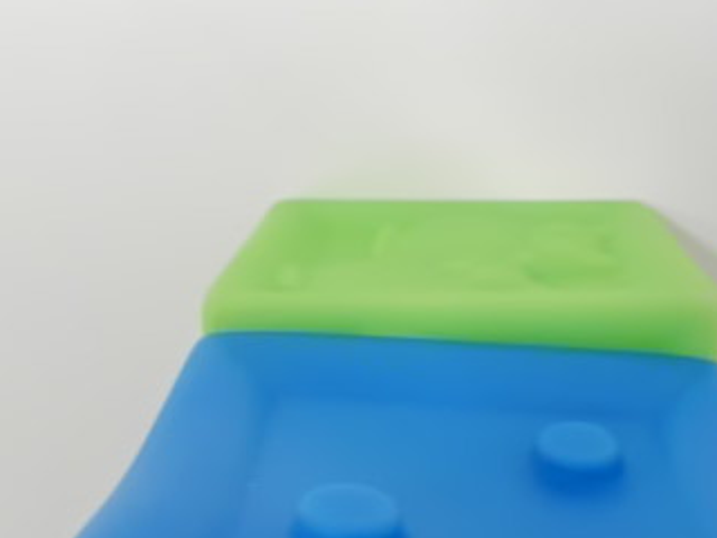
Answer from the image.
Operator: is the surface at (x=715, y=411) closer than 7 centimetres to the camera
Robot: No
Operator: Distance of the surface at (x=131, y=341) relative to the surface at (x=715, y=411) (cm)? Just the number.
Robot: 9.7
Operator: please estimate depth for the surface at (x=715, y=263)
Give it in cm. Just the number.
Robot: 16.1
